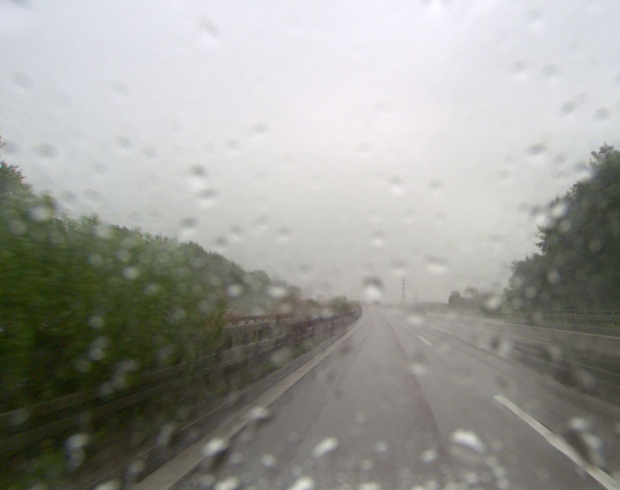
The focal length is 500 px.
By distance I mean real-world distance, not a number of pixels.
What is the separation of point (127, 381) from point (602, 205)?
140 ft

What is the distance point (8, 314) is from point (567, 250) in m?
51.3

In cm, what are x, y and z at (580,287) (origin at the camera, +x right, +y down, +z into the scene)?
(2586, 395, 4420)

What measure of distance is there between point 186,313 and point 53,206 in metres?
2.37

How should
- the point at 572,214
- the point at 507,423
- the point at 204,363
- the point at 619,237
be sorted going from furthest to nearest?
1. the point at 572,214
2. the point at 619,237
3. the point at 204,363
4. the point at 507,423

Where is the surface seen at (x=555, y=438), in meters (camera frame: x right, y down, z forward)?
(2.81, 2.18, 5.14)

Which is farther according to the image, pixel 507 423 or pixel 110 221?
pixel 507 423

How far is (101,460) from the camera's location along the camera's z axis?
462 centimetres

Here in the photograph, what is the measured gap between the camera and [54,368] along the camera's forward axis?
4710mm

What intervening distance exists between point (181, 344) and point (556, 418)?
4.94 m

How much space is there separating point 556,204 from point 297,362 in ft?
135

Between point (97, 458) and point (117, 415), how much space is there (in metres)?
1.10

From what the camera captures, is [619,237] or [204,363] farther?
[619,237]

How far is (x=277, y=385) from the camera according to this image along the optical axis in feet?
31.9

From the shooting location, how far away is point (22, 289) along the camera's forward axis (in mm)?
4420

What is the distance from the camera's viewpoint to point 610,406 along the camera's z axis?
21.2 ft

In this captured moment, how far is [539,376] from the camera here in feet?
31.6

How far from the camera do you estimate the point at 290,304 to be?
22306mm

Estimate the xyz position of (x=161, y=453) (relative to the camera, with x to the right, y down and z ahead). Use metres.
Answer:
(-1.53, 2.20, 5.33)

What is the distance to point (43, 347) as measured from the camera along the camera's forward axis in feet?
14.5

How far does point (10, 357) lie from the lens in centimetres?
423

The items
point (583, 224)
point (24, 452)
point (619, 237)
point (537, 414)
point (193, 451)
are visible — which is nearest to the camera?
point (24, 452)

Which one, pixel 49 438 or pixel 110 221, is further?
pixel 110 221
